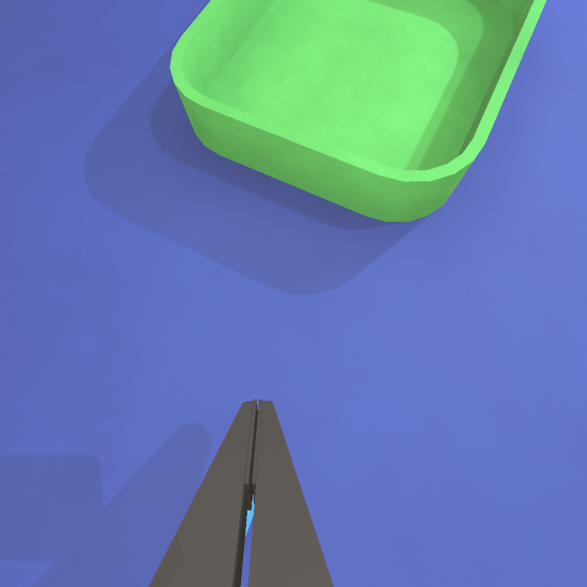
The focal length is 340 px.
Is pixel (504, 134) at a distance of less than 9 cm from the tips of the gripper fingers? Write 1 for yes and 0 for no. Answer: 0
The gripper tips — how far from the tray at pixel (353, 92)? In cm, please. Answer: 18.7 cm
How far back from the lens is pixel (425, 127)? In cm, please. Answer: 19.2 cm
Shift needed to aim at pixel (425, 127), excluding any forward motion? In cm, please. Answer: 8.8 cm right, 8.0 cm up
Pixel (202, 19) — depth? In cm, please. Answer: 18.2 cm
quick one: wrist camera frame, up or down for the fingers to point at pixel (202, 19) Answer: up
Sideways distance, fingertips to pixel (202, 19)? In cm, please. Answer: 3.3 cm left
